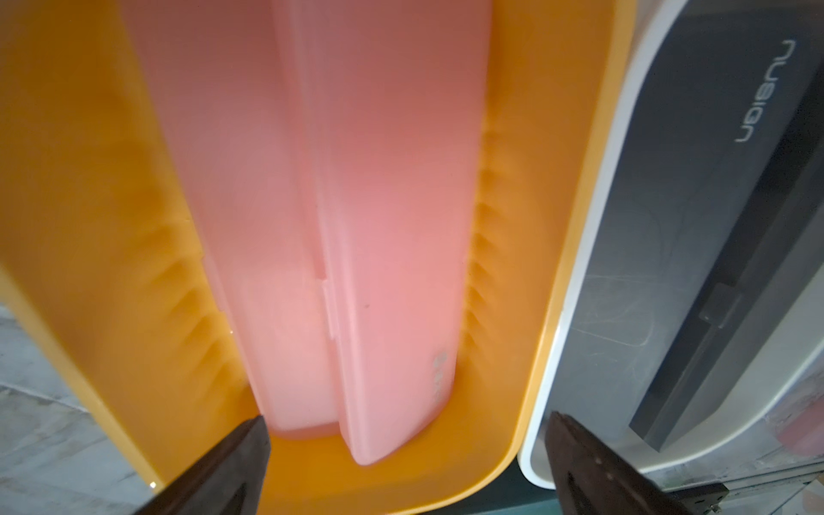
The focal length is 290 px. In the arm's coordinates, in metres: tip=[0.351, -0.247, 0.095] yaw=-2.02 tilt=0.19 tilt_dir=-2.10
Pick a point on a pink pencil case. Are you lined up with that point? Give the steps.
Pink pencil case: at (281, 131)
Spot straight below the gripper: (389, 336)
Gap right in the image ≈ -0.034 m
Gap up in the image ≈ 0.081 m
Image right, in the arm's axes = (cos(yaw), sin(yaw)) = (cos(-2.02), sin(-2.02)) = (-0.434, -0.901)
Image up, in the arm's axes = (-sin(yaw), cos(yaw)) = (0.901, -0.434)
Move = gap right × image right + gap up × image up = -0.034 × (-0.434, -0.901) + 0.081 × (0.901, -0.434) = (0.088, -0.005) m
New position = tip + move = (0.351, -0.247) + (0.088, -0.005) = (0.439, -0.252) m
Distance to move = √(0.088² + (-0.005)²) = 0.088 m
Lined up (within 0.02 m)? 0.088 ≥ 0.02, so no
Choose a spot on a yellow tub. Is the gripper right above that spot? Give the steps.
Yellow tub: at (104, 288)
Spot straight below the gripper: (389, 336)
Gap right in the image ≈ -0.099 m
Gap up in the image ≈ 0.038 m
Image right, in the arm's axes = (cos(yaw), sin(yaw)) = (cos(-2.02), sin(-2.02)) = (-0.434, -0.901)
Image up, in the arm's axes = (-sin(yaw), cos(yaw)) = (0.901, -0.434)
Move = gap right × image right + gap up × image up = -0.099 × (-0.434, -0.901) + 0.038 × (0.901, -0.434) = (0.077, 0.073) m
New position = tip + move = (0.351, -0.247) + (0.077, 0.073) = (0.428, -0.174) m
Distance to move = √(0.077² + 0.073²) = 0.106 m
Lined up (within 0.02 m)? 0.106 ≥ 0.02, so no
